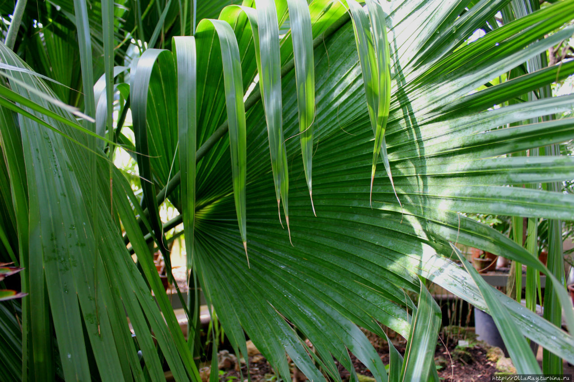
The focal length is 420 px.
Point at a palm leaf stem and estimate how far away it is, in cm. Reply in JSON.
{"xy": [248, 106], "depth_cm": 83.5}
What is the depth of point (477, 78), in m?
0.68
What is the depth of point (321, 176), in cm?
83.7
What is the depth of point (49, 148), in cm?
63.9
